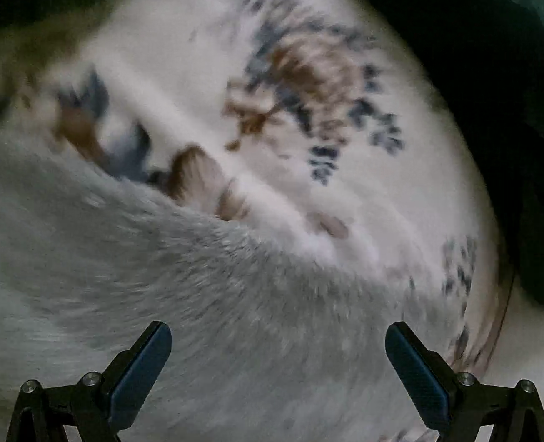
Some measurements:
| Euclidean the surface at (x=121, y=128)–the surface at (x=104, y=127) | 0.010 metres |
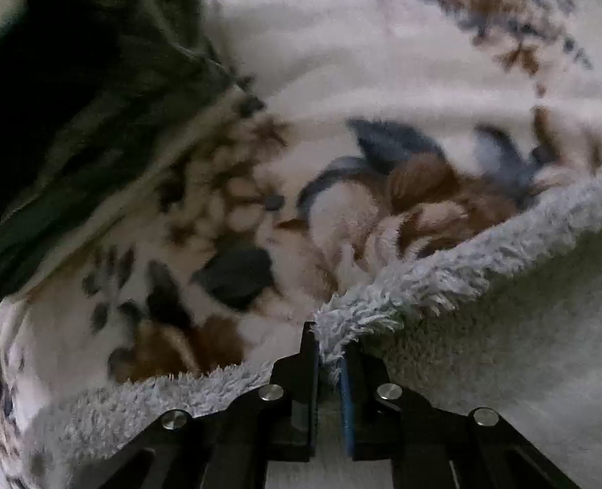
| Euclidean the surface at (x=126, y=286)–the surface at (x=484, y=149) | 0.343 metres |
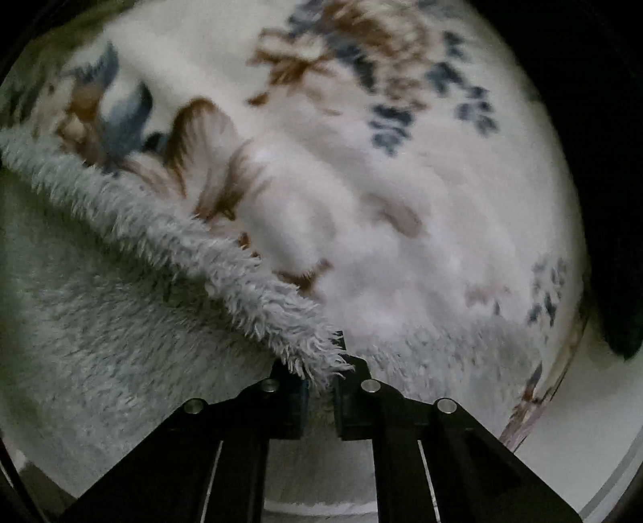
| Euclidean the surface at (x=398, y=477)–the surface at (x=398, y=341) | 0.075 metres |
